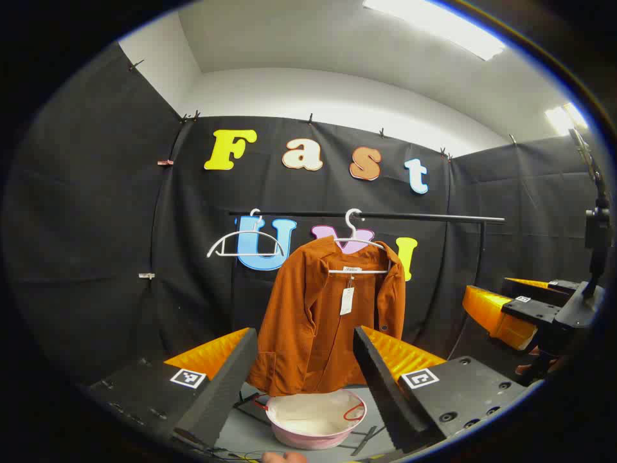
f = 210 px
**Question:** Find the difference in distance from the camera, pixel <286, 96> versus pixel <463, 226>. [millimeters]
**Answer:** 296mm farther.

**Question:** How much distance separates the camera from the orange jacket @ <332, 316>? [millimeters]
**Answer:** It's 579mm away.

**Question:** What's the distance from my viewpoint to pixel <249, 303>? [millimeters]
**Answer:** About 1003mm.

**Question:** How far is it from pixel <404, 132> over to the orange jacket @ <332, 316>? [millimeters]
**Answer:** It's about 1567mm.

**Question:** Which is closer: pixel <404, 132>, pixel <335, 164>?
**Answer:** Pixel <335, 164> is closer.

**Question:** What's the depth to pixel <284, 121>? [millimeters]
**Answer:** Maybe 1127mm.

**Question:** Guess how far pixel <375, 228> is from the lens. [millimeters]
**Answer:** Its depth is about 1113mm.

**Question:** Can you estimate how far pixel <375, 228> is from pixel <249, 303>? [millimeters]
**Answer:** Roughly 836mm in a straight line.

